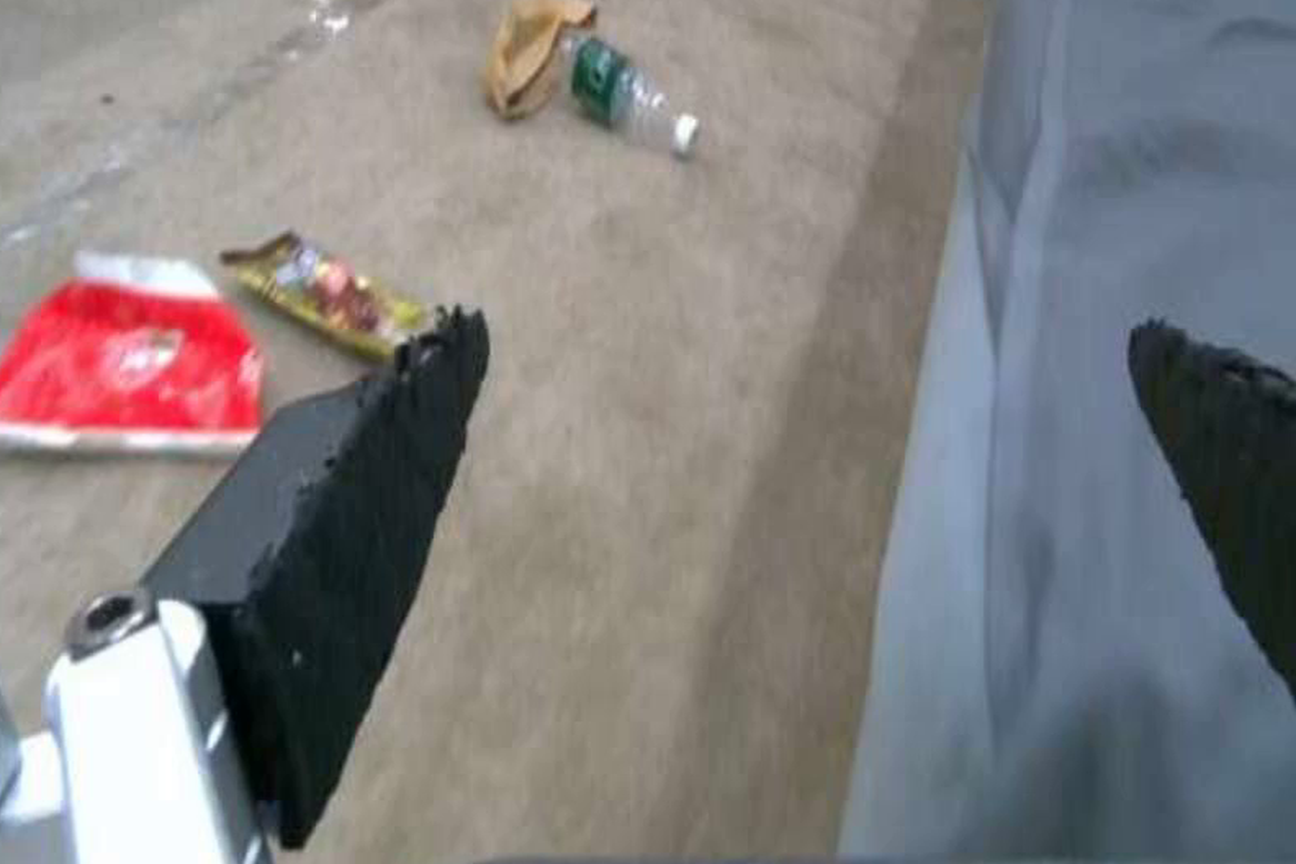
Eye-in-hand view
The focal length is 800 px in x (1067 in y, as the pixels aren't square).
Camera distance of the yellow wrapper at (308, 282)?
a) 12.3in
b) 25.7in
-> b) 25.7in
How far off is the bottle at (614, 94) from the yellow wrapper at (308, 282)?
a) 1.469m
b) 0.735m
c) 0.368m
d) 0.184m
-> c) 0.368m
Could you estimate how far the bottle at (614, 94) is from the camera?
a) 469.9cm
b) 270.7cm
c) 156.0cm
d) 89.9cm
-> d) 89.9cm
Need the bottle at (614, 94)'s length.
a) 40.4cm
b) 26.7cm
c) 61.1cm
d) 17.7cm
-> d) 17.7cm
